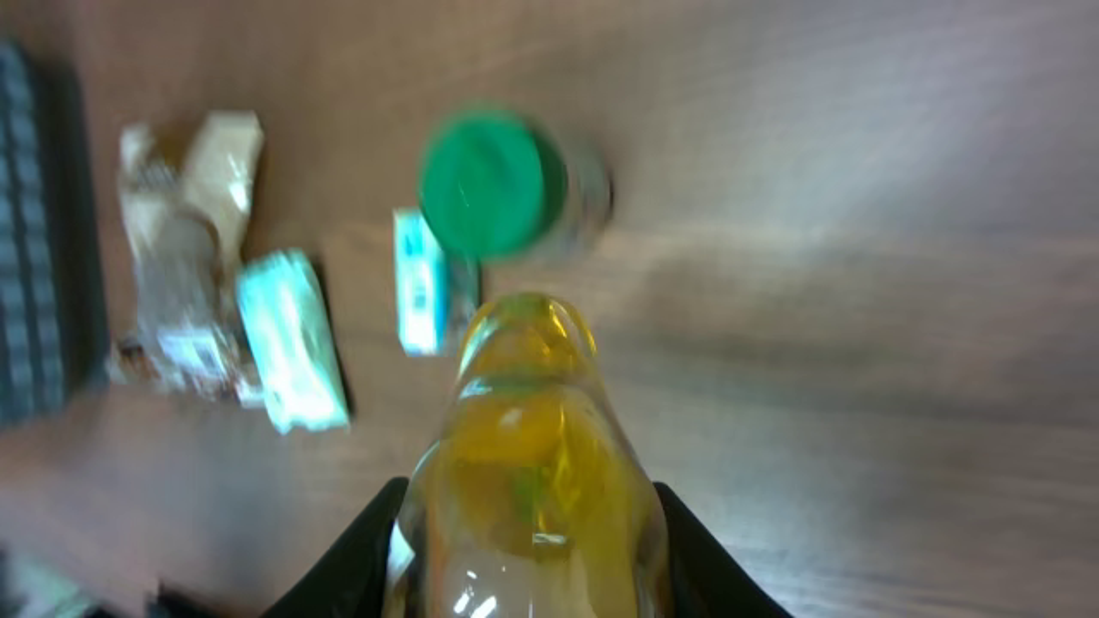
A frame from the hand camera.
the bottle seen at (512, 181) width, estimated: 5.8 centimetres
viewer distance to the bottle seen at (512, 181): 23.4 centimetres
